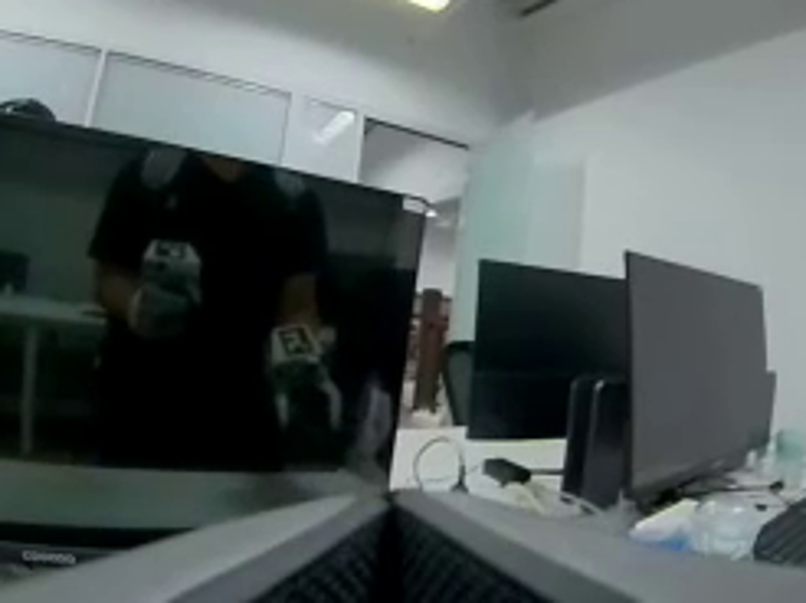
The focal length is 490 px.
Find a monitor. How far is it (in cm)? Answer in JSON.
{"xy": [548, 329], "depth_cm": 99.8}
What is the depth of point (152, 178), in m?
0.375
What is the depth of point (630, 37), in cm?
273.1
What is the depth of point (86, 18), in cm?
246.1
